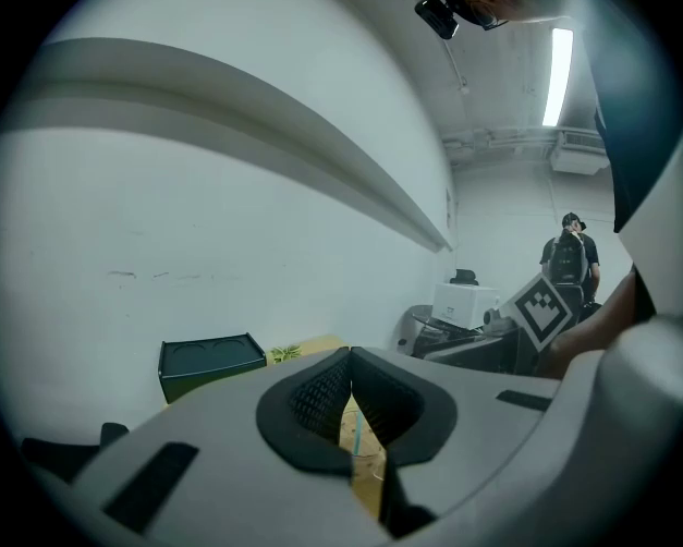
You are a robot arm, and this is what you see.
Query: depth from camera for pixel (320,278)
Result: 655 mm
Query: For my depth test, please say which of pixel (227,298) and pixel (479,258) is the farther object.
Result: pixel (479,258)
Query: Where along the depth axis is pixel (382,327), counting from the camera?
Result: 1094 mm
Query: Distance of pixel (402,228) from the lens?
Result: 1179 mm
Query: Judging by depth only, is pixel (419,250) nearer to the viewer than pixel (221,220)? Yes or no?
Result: no
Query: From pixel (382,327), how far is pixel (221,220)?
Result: 1075 mm
